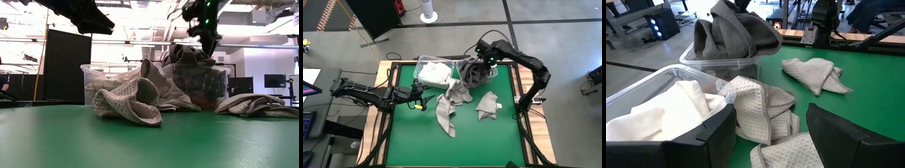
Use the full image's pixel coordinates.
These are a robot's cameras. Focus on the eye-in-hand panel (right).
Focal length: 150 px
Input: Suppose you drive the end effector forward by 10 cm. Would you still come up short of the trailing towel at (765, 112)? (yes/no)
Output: yes
